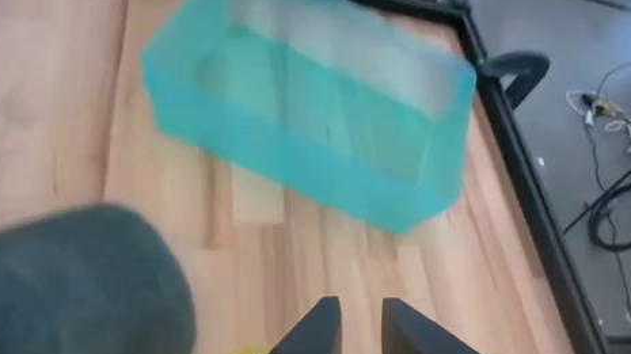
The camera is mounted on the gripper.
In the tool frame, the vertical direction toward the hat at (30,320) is down.
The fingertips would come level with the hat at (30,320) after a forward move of 9.4 cm.
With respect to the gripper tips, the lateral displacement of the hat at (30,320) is 15.8 cm to the left.
